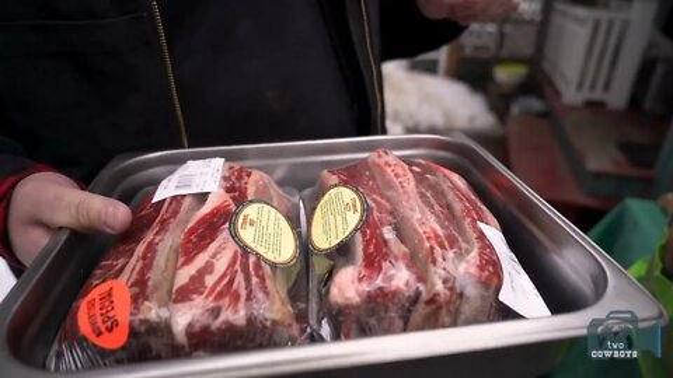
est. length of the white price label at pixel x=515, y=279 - 9.0 centimetres.
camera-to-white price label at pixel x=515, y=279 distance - 49.8 centimetres.
